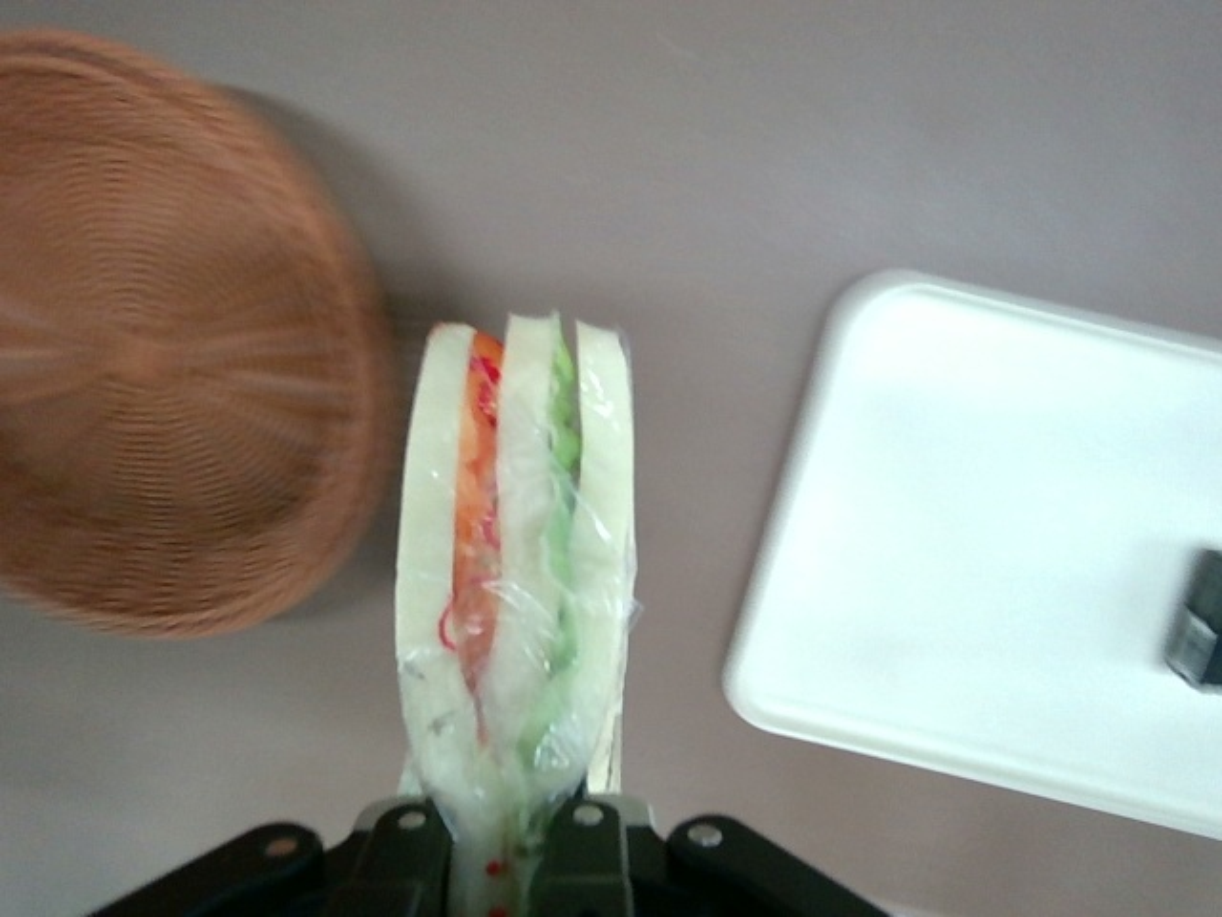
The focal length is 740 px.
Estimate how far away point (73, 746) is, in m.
0.49
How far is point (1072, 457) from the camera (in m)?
0.38
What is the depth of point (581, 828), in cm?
11.1
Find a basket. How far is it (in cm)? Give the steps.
Position in the image: (197, 377)
Opposite edges: (197, 83), (197, 635)
Apparent span = 635 − 83 = 552 px
Real span ≈ 27.1 cm
Distance from the camera = focal length × real span / apparent span = 740 × 27.1 / 552 = 36.3 cm
